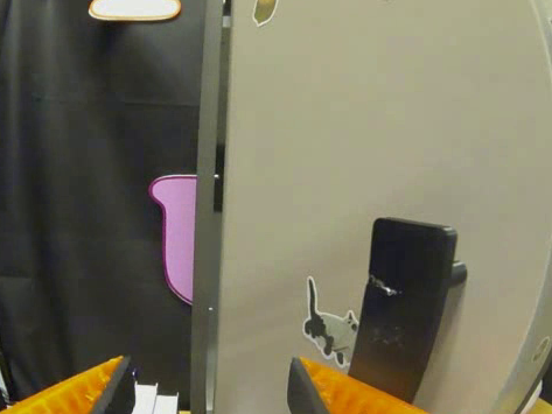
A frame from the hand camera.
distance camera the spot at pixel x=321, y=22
I'd say 0.191 metres.
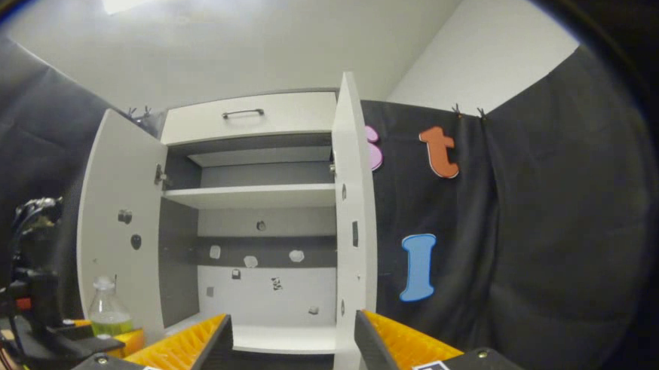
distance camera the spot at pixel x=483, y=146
I'd say 1.143 metres.
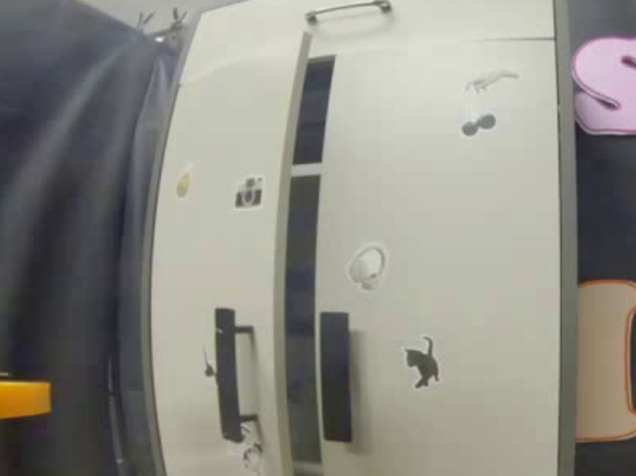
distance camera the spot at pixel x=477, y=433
I'd say 0.467 metres.
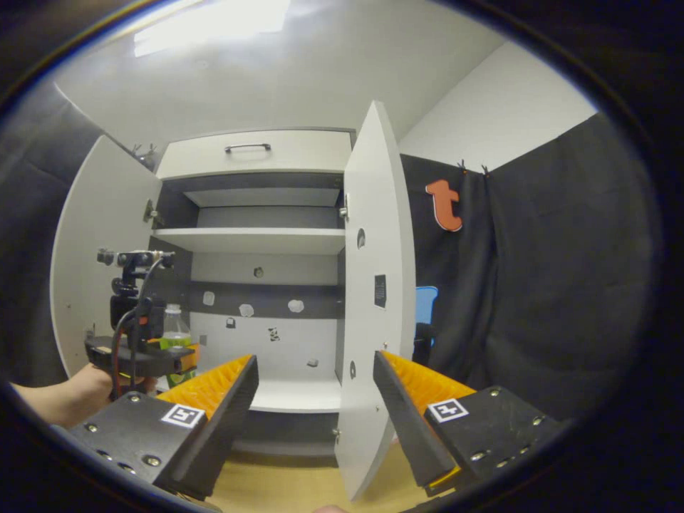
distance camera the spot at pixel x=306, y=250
I'd say 0.683 metres.
